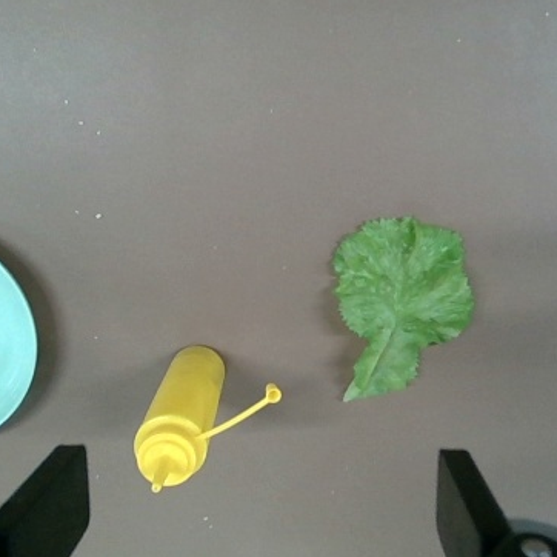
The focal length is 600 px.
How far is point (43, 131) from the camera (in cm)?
48.4
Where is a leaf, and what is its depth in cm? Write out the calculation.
Pixel: (402, 290)
Edge pixels: (398, 219), (411, 380)
Size in pixels = √((411 − 398)² + (380 − 219)²) = 162 px
Physical size ≈ 13.9 cm
Distance = focal length × physical size / size in pixels = 600 × 13.9 / 162 = 51.5 cm
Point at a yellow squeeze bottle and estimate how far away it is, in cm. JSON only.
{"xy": [176, 431], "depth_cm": 38.1}
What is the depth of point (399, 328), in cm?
50.1
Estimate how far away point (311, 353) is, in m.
0.52
